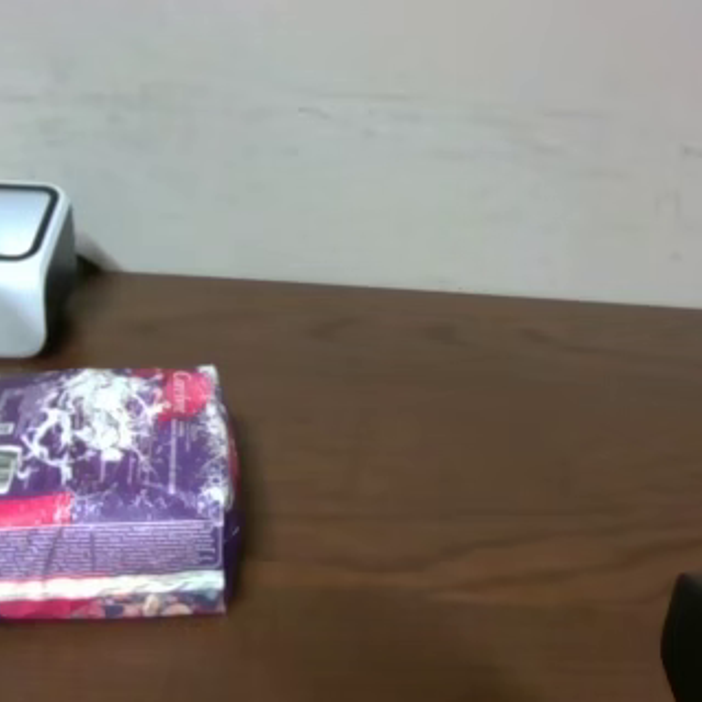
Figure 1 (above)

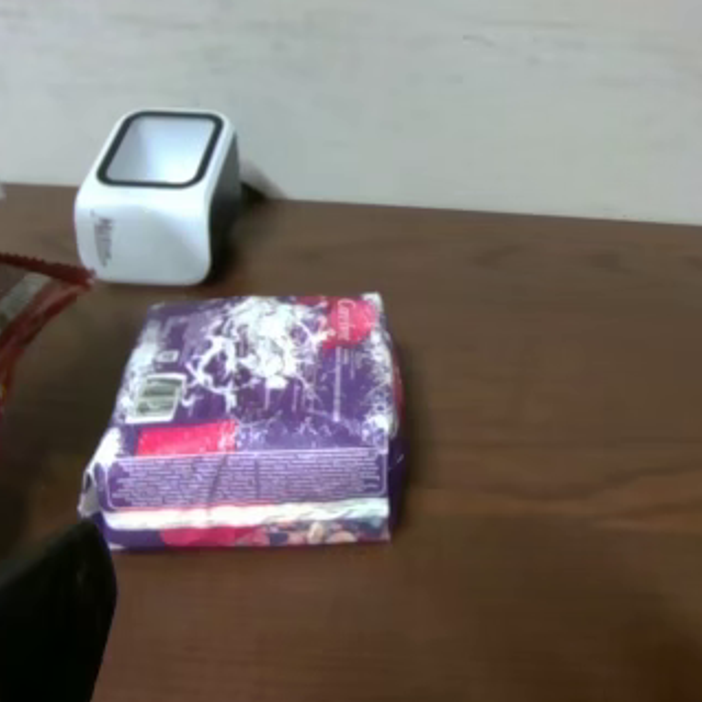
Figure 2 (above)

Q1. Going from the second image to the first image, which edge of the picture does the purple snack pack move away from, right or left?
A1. right

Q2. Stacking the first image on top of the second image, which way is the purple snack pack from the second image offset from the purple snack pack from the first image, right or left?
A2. right

